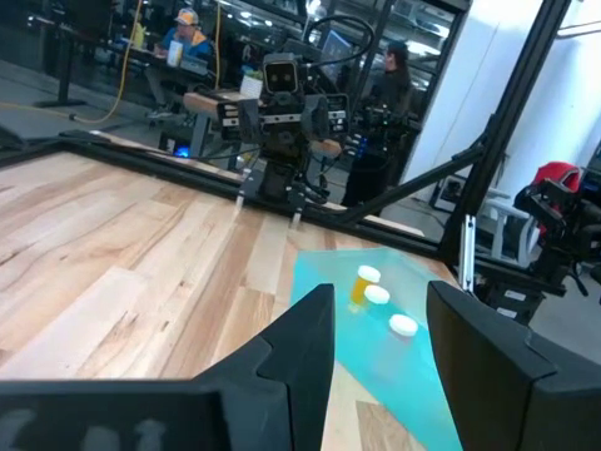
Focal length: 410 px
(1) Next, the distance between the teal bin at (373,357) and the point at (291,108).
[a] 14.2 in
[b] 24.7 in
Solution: [a]
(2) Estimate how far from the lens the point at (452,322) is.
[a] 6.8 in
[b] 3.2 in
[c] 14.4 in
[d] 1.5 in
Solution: [b]
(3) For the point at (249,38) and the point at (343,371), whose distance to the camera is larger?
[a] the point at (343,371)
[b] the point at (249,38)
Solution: [b]
